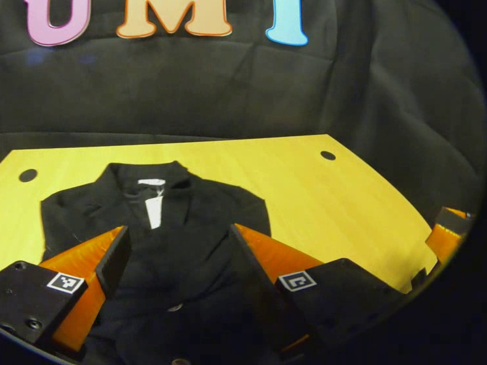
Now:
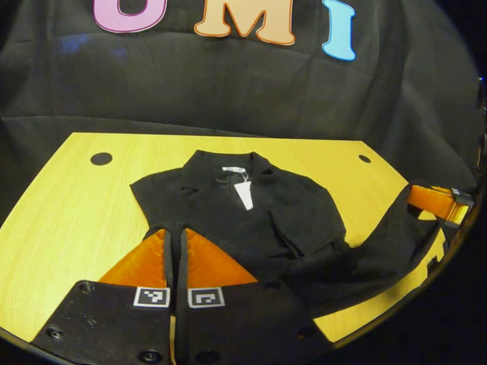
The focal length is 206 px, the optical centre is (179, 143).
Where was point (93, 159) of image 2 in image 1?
[21, 176]
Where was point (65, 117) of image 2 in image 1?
[13, 134]
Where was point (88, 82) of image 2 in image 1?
[28, 98]
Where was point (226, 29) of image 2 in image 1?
[151, 27]
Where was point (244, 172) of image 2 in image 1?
[162, 184]
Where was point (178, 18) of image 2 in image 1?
[103, 24]
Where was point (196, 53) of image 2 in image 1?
[125, 57]
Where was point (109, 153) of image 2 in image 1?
[36, 169]
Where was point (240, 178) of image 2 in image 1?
[153, 193]
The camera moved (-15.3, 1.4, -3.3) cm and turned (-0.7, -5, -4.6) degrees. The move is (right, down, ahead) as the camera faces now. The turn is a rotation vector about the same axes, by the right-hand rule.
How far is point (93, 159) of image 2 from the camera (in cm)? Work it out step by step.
Same point in image 1: (21, 176)
Lens distortion: too large to triangulate
Depth by eye ≈ 45.5 cm
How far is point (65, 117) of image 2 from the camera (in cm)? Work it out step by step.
Same point in image 1: (13, 134)
Lens distortion: too large to triangulate
Depth by eye ≈ 70.9 cm
